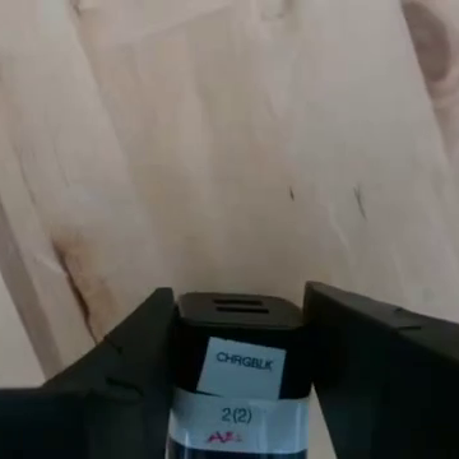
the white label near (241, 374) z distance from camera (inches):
3
